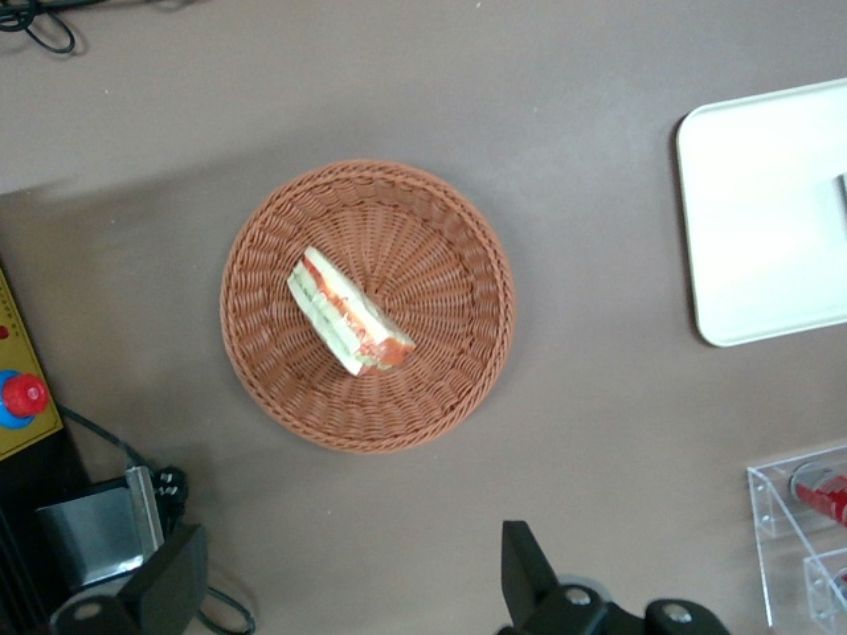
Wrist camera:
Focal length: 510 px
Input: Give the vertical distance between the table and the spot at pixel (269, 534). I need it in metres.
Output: 0.000
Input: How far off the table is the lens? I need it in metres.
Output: 0.564
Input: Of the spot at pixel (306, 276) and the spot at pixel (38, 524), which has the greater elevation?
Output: spot at pixel (38, 524)
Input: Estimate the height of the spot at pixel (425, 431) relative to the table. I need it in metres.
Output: 0.052
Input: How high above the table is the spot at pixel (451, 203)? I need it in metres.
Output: 0.058
